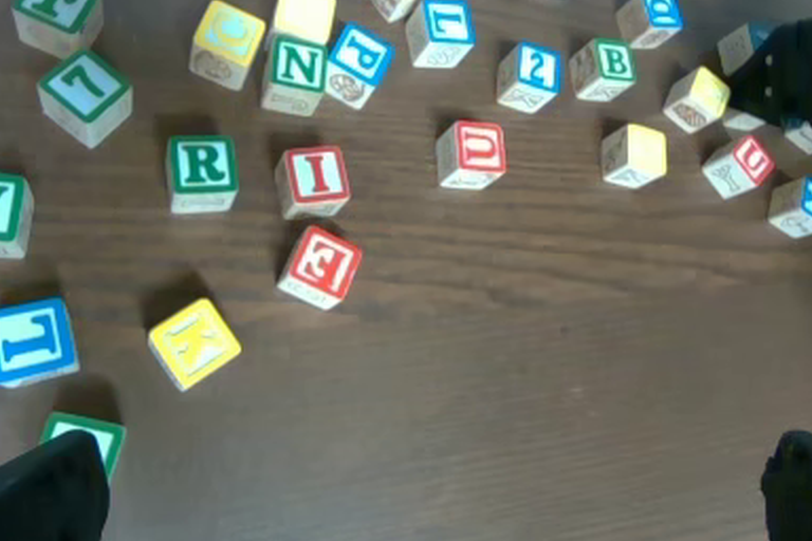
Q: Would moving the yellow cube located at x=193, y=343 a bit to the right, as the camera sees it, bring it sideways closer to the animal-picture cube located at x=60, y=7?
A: no
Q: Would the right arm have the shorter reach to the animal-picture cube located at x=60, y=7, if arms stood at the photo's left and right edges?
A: no
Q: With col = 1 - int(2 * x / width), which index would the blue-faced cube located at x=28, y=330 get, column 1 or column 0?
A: column 1
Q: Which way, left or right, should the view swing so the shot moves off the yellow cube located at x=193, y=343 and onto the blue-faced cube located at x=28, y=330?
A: left
